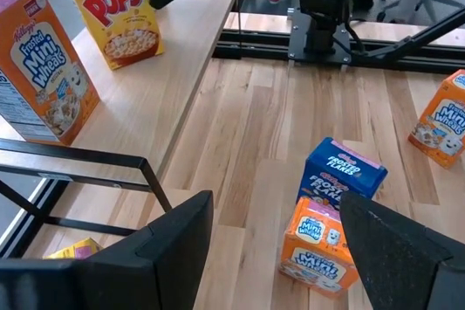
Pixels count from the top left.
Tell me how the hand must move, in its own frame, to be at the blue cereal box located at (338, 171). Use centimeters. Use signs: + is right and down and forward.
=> (7.3, 5.6, 16.5)
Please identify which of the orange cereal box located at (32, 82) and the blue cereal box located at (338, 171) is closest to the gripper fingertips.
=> blue cereal box
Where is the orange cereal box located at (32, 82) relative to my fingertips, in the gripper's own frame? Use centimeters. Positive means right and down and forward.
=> (-19.0, -3.4, 13.5)
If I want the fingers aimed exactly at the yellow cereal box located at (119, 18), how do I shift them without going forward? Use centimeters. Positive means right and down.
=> (-16.2, -9.2)
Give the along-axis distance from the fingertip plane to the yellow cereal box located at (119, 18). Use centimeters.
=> 24.8
